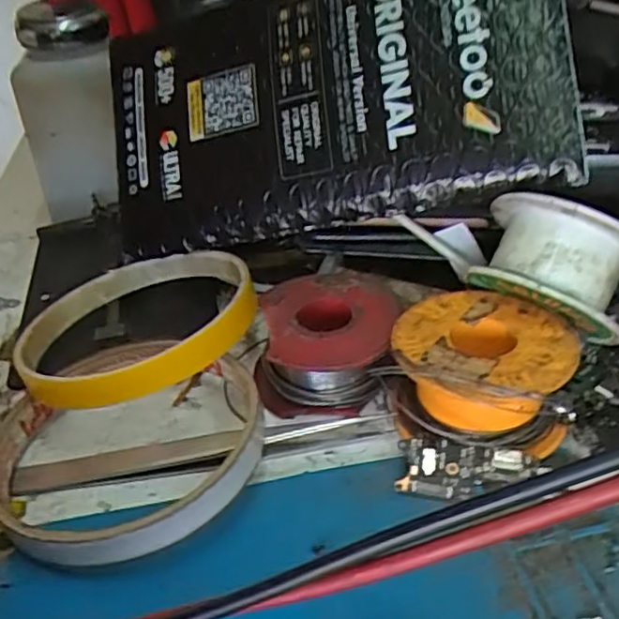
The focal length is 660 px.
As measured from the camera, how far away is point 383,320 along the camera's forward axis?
0.218 m

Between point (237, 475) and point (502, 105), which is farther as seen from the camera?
point (502, 105)

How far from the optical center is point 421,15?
22.4cm

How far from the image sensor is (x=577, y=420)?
203mm

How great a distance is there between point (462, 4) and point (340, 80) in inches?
1.82

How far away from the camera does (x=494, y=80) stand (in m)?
0.211

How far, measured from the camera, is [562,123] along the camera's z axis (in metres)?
0.207

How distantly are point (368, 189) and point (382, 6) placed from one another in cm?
6.3

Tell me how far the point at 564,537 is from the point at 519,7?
161 mm

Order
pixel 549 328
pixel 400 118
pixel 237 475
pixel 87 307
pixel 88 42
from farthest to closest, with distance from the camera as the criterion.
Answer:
pixel 88 42, pixel 87 307, pixel 400 118, pixel 549 328, pixel 237 475

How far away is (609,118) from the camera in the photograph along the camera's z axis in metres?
0.232

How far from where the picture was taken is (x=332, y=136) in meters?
0.230

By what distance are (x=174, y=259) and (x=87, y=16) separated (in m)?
0.134

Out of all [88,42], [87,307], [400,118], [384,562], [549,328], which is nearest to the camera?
[384,562]

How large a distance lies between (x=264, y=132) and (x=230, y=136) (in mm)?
18

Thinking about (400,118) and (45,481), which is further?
(400,118)

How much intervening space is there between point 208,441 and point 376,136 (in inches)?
4.56

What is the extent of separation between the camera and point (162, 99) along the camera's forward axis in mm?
272

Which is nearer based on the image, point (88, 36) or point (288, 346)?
point (288, 346)

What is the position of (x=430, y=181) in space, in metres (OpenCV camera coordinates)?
(0.040, -0.042, 0.219)

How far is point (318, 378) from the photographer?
21.0cm

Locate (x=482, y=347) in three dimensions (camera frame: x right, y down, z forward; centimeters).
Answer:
(5.2, 1.1, 19.9)

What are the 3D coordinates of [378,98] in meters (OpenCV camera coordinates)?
(0.023, -0.072, 0.226)
